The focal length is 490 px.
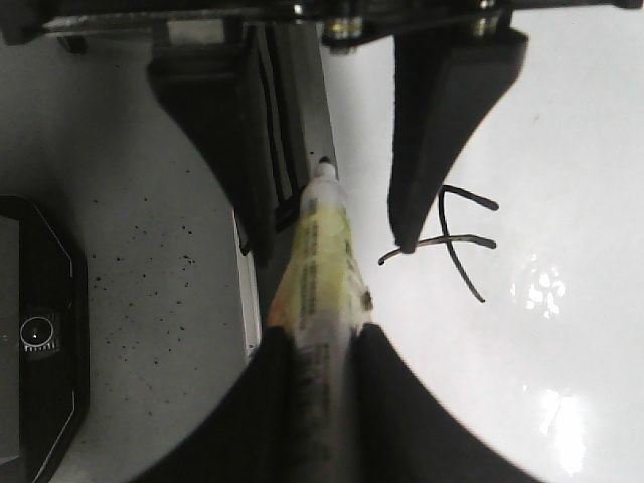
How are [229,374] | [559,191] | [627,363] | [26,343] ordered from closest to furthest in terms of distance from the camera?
[627,363], [559,191], [26,343], [229,374]

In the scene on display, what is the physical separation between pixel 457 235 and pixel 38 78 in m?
1.120

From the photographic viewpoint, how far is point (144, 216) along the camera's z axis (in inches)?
43.04

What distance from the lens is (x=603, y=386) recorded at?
0.234 meters

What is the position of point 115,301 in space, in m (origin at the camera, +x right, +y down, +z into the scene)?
(-0.438, 0.146, 1.029)

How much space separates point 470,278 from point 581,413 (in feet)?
0.269

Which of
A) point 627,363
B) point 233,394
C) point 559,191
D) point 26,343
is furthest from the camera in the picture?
point 26,343

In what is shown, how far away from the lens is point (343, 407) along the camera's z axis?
9.3 centimetres

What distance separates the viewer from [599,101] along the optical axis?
0.249 meters

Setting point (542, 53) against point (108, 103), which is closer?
point (542, 53)

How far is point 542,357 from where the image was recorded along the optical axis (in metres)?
0.249

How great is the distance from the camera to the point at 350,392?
0.097 m

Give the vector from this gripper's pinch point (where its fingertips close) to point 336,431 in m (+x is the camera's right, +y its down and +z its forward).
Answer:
(0.001, 0.004, -0.028)

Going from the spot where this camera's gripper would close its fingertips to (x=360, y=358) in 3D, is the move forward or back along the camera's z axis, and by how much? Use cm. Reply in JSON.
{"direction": "back", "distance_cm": 1.9}

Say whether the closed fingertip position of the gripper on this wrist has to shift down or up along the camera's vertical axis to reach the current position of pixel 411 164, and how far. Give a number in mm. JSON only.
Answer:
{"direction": "up", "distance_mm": 51}

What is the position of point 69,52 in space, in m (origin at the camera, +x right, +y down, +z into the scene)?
(-0.577, -0.401, 1.120)

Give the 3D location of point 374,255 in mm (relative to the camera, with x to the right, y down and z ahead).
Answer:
(30, 15, 303)

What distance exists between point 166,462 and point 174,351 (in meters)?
1.047

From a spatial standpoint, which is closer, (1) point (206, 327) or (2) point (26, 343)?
(2) point (26, 343)

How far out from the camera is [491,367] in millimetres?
261

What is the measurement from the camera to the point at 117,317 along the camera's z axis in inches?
40.26

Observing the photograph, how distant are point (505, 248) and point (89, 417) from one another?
0.957 metres

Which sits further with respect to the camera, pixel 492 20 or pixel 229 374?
pixel 229 374

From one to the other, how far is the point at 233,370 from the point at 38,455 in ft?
1.251

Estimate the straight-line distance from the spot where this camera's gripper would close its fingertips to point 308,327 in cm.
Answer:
1.5

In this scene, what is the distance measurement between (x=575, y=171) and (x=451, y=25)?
0.568ft

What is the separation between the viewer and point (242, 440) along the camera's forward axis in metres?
0.070
